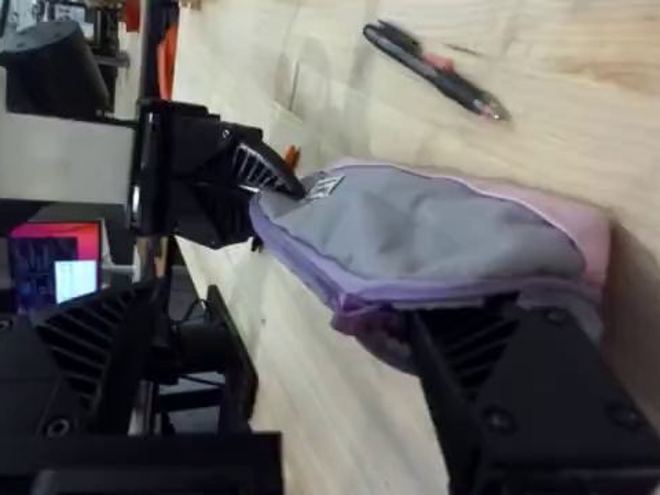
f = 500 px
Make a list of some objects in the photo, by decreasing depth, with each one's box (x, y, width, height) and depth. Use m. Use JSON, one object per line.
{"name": "computer monitor", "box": [8, 221, 94, 93], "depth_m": 2.123}
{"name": "black pen", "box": [363, 21, 147, 100], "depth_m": 0.326}

